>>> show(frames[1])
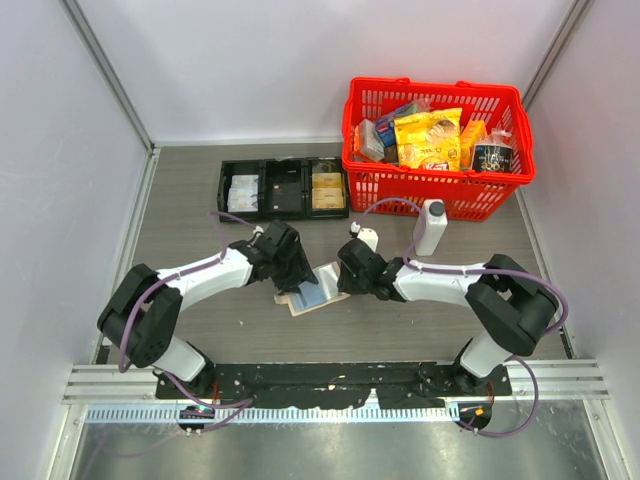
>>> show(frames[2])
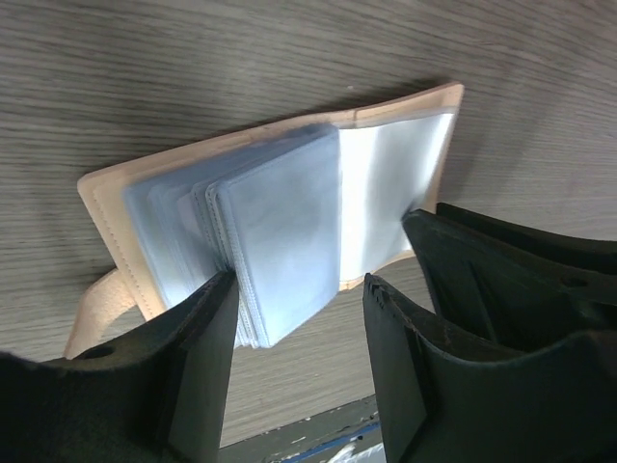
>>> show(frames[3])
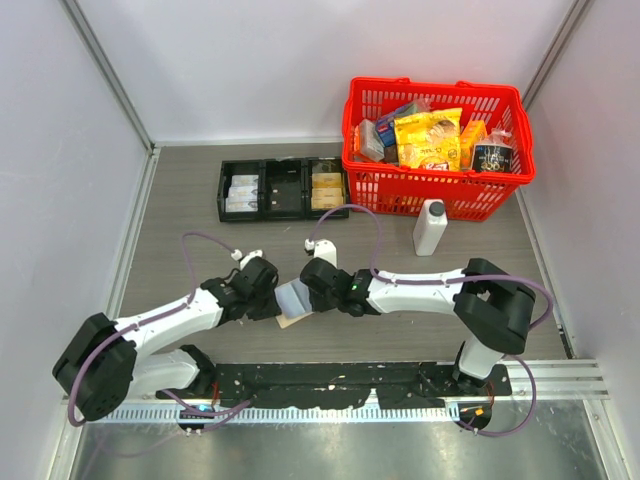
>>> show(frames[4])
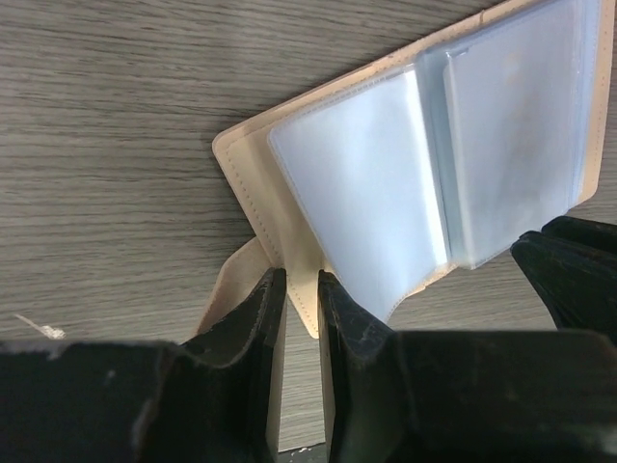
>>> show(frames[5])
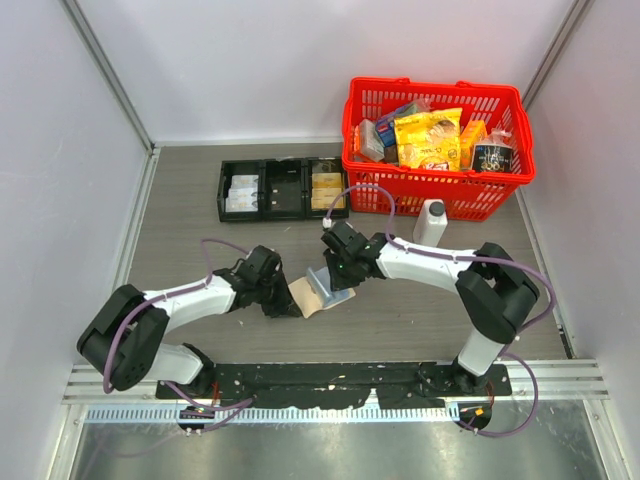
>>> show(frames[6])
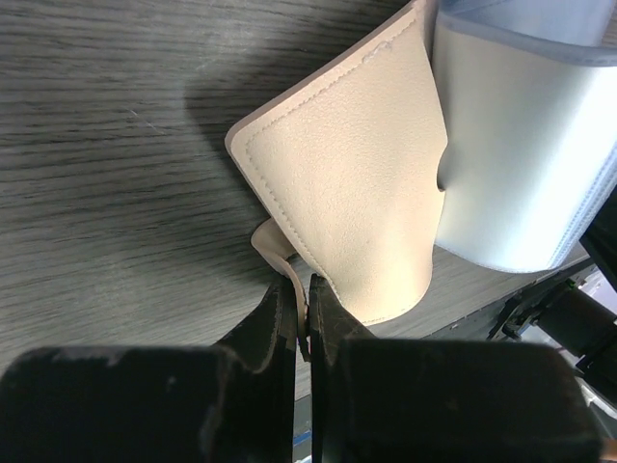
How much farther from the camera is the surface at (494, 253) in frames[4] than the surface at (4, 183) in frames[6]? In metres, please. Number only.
0.094

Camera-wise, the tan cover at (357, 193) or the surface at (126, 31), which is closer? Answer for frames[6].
surface at (126, 31)

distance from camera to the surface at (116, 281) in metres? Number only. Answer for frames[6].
0.108

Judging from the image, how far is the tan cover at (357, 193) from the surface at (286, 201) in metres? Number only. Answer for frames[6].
0.022

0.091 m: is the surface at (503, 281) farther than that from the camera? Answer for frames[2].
yes

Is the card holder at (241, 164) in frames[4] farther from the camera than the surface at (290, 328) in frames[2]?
no

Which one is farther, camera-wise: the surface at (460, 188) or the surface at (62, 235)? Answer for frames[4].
surface at (460, 188)

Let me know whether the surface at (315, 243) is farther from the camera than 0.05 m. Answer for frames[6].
yes

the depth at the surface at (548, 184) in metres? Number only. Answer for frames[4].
0.164

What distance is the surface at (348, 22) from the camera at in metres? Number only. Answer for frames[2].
0.133

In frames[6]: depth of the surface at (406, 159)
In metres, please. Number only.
0.114

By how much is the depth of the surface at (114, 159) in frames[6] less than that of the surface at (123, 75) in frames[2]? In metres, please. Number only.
0.024

